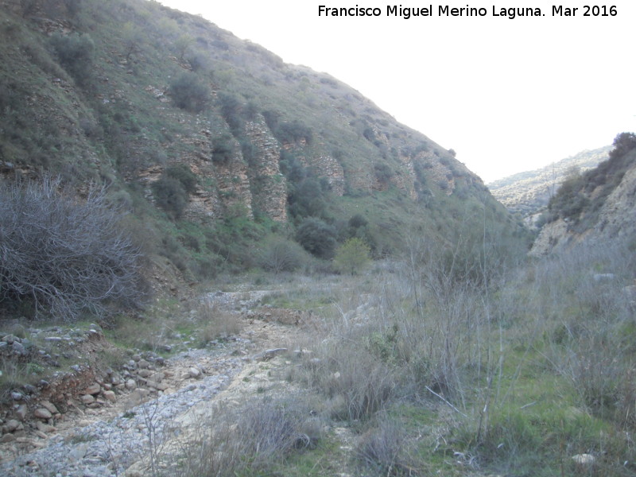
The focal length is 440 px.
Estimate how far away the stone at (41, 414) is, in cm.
464.1
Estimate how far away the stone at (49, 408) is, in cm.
479.7
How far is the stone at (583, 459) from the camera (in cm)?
293.8
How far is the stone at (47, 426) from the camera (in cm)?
448.4
